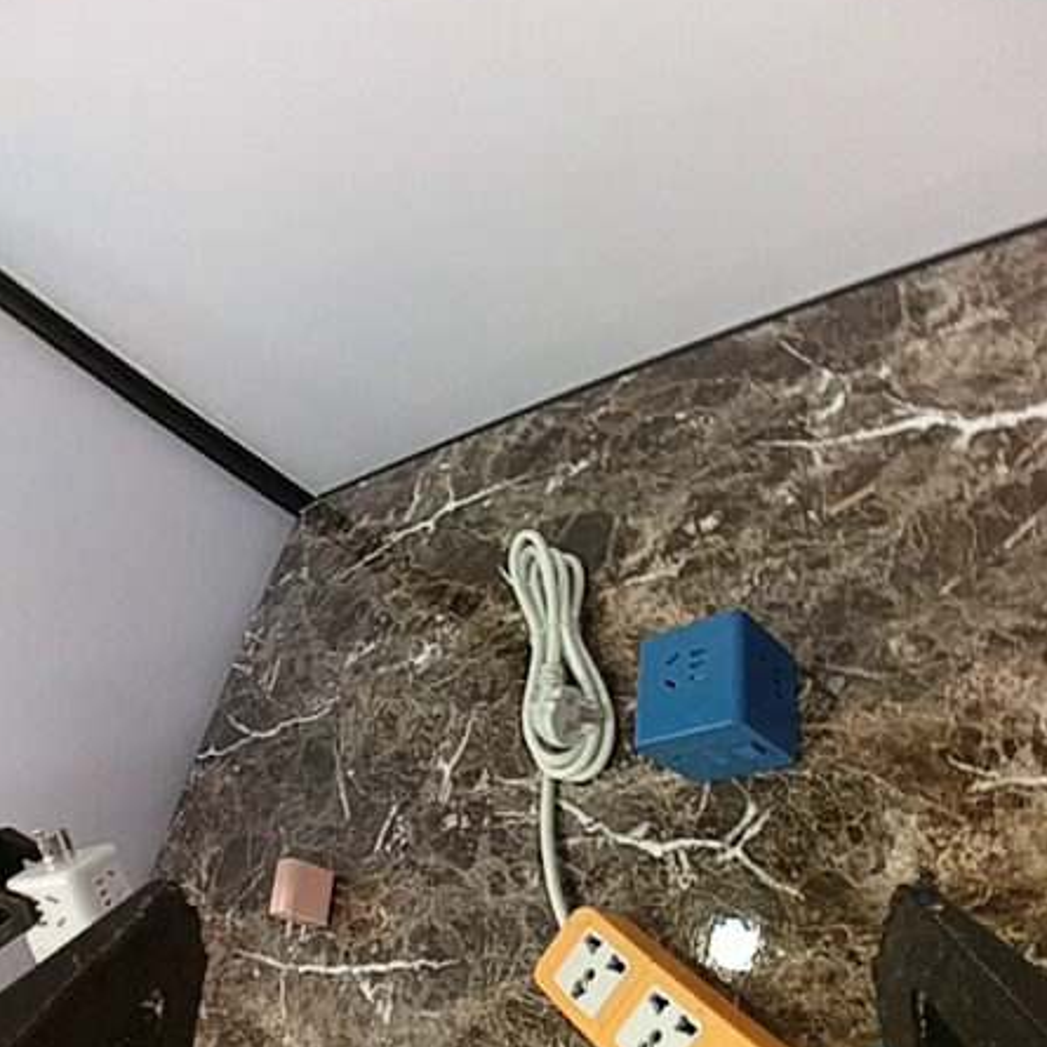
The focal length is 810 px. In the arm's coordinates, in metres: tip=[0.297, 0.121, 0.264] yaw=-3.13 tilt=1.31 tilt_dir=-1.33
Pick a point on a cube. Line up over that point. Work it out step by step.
Cube: pixel (716, 695)
Spot straight below the gripper: (987, 1033)
Error right in the image ≈ -0.067 m
Error up in the image ≈ 0.164 m
Image right, in the arm's axes = (cos(yaw), sin(yaw)) = (cos(-3.13), sin(-3.13)) = (-1.000, -0.012)
Image up, in the arm's axes = (-sin(yaw), cos(yaw)) = (0.012, -1.000)
Move = error right × image right + error up × image up = -0.067 × (-1.000, -0.012) + 0.164 × (0.012, -1.000) = (0.069, -0.163) m
Goal = tip + move = (0.297, 0.121) + (0.069, -0.163) = (0.366, -0.042) m
Distance to move = √(0.069² + (-0.163)²) = 0.177 m
Lined up before moving (within 0.02 m)? 0.177 ≥ 0.02, so no
